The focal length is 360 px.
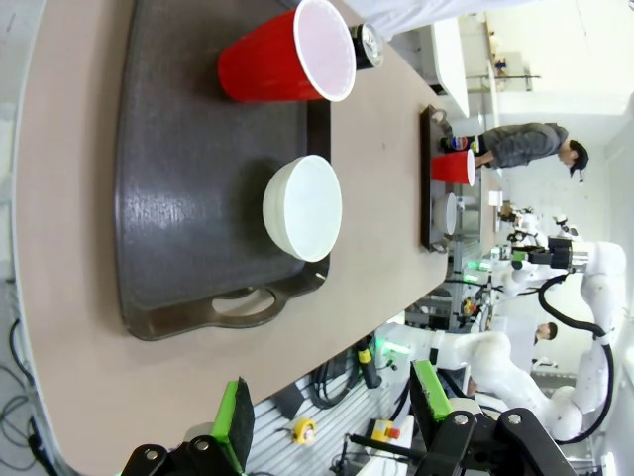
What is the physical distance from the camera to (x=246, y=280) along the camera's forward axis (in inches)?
14.80

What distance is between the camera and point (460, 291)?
7.950 ft

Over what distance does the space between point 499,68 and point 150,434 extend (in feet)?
16.160

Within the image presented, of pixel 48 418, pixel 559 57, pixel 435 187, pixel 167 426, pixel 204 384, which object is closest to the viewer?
pixel 48 418

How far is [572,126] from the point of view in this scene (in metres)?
3.285

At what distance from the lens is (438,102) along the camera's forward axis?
1.064 metres

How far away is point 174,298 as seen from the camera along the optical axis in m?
0.298

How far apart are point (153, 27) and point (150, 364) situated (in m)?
0.292

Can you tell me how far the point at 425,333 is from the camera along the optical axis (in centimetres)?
106.1

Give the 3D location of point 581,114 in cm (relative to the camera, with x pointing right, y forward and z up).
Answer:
(292.5, 301.0, 142.1)

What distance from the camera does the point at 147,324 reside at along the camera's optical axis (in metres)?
0.258

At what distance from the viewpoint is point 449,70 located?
4.130 feet

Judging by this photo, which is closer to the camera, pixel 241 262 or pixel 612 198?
pixel 241 262

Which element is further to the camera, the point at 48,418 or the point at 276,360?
the point at 276,360

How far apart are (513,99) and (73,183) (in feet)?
14.269

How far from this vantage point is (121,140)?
236 mm

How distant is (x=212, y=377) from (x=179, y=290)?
0.103 m

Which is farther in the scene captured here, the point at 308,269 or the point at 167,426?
the point at 308,269

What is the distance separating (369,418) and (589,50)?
4722 millimetres

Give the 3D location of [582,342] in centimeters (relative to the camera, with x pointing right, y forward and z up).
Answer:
(316.5, 332.5, -117.7)

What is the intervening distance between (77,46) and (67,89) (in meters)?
0.036

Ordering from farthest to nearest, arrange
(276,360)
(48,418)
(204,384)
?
(276,360) > (204,384) > (48,418)

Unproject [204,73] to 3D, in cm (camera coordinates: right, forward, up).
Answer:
(-10.6, 30.3, 16.0)
